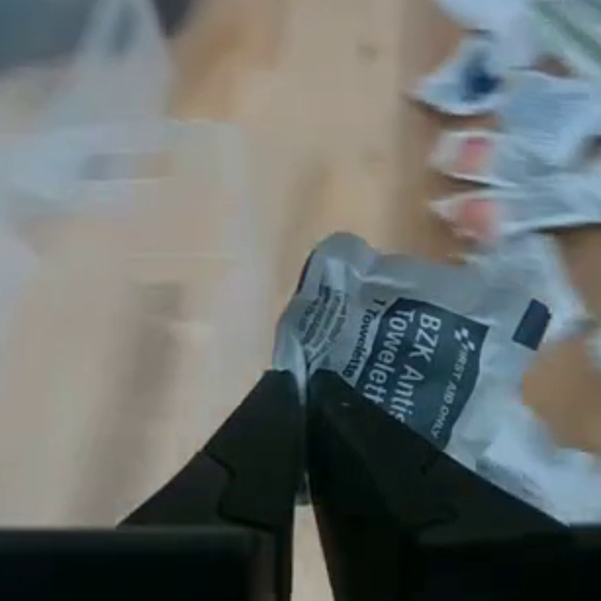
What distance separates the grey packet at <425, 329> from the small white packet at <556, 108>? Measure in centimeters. 22.5
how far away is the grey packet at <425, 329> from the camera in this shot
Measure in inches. 4.3
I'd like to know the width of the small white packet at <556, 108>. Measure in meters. 0.044
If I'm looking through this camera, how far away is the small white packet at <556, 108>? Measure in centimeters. 28.4
